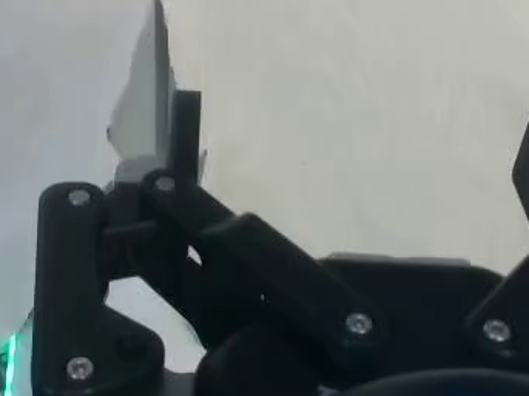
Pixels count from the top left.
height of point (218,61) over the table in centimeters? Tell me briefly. Its height is 0.0 centimeters.
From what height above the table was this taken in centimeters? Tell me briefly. It's 53.3 centimeters up.
